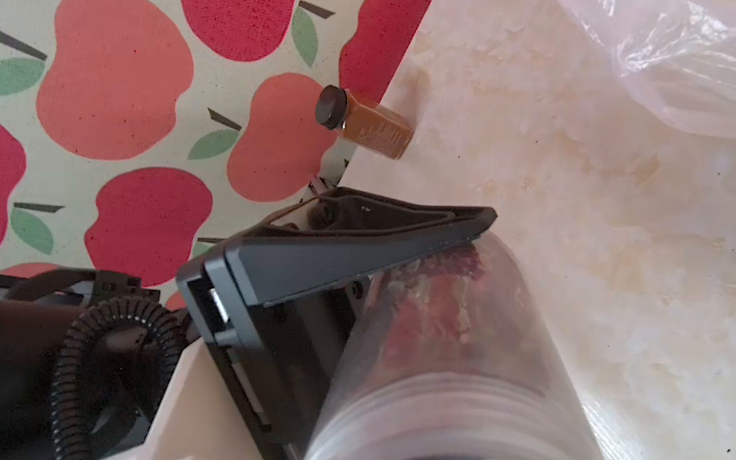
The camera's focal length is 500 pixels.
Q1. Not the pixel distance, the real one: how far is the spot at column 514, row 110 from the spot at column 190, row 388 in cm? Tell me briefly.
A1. Just about 41.8 cm.

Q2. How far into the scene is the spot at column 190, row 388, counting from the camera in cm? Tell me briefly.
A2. Approximately 15.7 cm.

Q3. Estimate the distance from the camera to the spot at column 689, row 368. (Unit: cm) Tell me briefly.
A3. Maybe 31.1 cm.

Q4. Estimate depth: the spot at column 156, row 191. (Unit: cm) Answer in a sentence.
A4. The spot at column 156, row 191 sits about 71.1 cm away.

